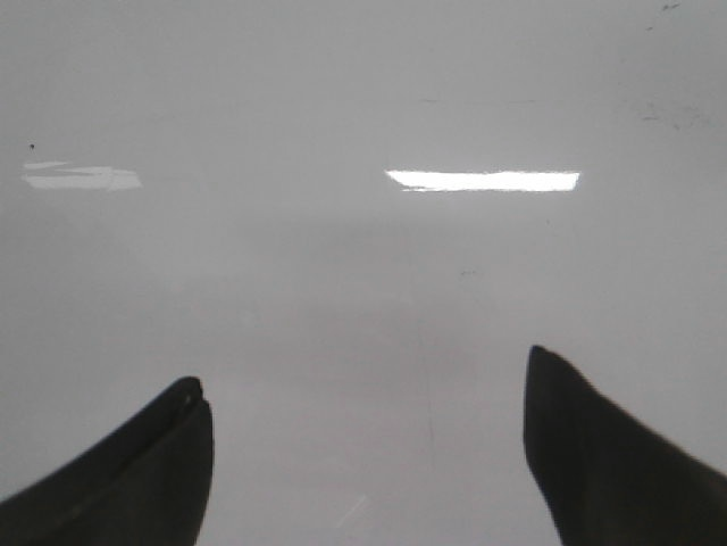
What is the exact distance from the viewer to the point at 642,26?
0.301 metres

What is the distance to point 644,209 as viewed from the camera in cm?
31.0

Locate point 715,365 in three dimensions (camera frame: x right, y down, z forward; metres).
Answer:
(0.196, 0.058, 0.312)

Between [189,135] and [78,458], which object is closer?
[78,458]

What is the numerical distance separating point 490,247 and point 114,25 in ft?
0.858

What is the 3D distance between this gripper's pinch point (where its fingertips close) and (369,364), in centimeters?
22.5

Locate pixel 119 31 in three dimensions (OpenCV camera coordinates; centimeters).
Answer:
(-14.5, -13.8, 34.1)

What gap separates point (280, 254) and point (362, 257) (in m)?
0.051

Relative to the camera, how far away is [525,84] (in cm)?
31.2

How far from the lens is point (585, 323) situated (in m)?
0.320

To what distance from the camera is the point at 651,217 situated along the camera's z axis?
0.310 meters

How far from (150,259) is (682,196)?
1.025 ft

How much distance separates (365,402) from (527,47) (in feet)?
0.736

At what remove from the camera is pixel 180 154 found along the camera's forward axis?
1.131 feet

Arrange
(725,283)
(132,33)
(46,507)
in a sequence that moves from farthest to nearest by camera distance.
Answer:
(132,33) > (725,283) > (46,507)

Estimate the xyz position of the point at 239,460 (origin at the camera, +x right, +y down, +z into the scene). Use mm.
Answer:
(-77, 127, 358)

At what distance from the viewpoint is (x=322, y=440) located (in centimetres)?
34.9

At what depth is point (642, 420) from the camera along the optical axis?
1.051 ft

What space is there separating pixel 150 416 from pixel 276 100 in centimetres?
26.8

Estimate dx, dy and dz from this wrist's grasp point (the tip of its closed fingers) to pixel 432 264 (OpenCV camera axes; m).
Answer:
(0.040, -0.029, 0.212)

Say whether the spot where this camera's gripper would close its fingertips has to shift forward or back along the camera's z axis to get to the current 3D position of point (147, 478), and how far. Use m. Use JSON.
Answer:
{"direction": "back", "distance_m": 0.031}

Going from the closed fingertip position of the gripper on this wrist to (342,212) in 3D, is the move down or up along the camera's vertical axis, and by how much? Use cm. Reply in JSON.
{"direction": "up", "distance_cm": 6.0}

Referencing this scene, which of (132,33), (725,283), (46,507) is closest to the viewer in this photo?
(46,507)

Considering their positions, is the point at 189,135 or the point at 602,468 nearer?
the point at 602,468

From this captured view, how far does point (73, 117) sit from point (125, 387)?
0.173 metres

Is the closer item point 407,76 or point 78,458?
point 78,458

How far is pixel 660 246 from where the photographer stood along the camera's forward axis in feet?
1.018
